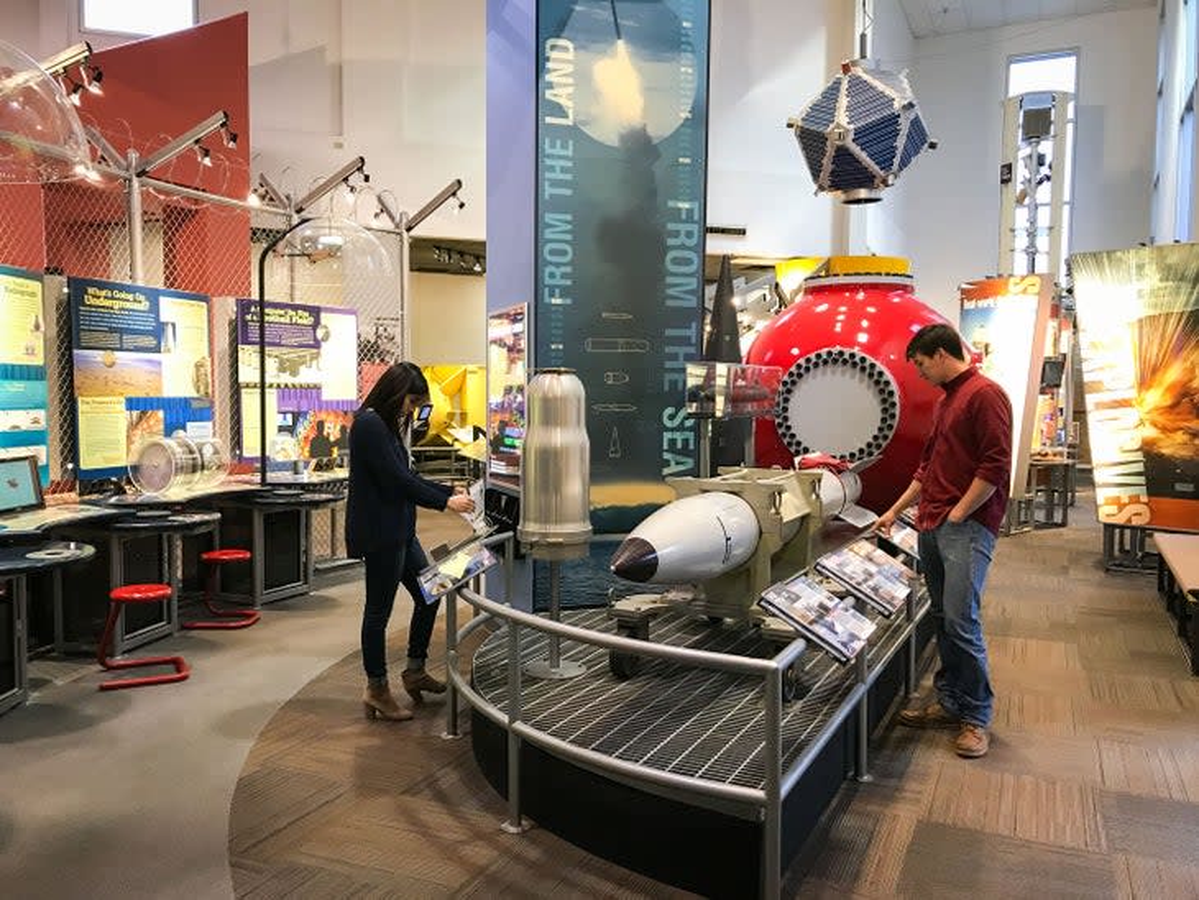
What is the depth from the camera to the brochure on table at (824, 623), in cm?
306.4
